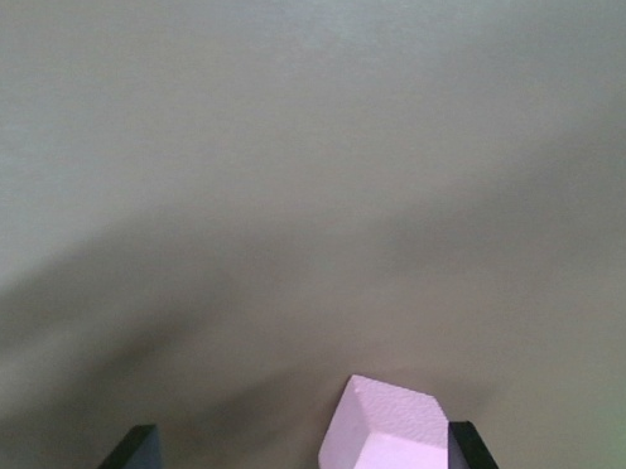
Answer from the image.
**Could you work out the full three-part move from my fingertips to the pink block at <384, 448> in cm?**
right: 3.5, then down: 5.3, then forward: 8.4

